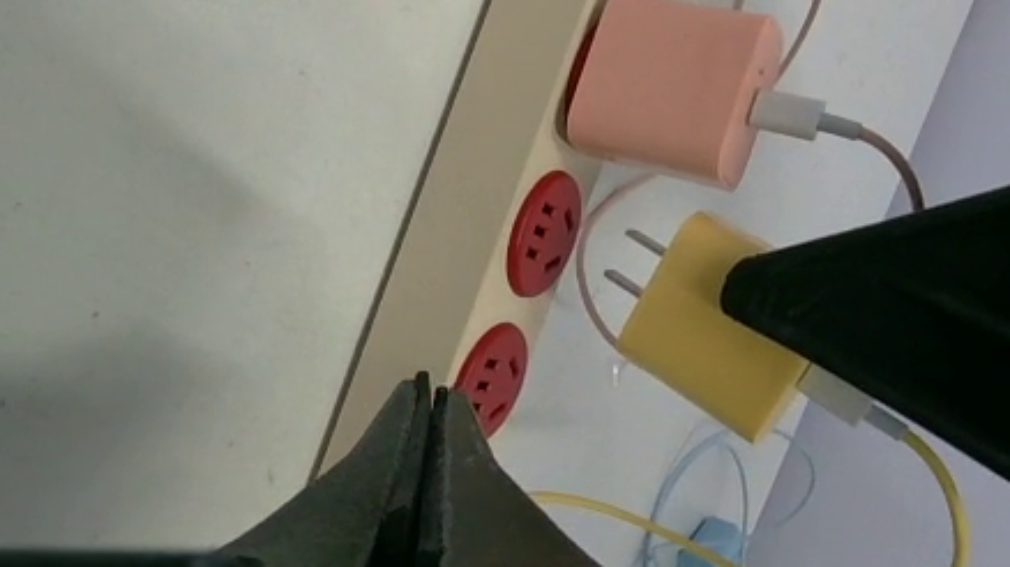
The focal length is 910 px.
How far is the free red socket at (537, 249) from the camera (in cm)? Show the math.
Physical size ≈ 3.5 cm
Opposite edges: (522, 296), (563, 172)
Apparent size = √((563 - 522)² + (296 - 172)²) = 131 px
Distance from the camera = focal length · physical size / apparent size = 910 · 3.5 / 131 = 24.3 cm
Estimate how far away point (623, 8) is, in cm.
23.0
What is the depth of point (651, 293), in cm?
22.1
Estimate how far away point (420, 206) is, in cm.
24.4
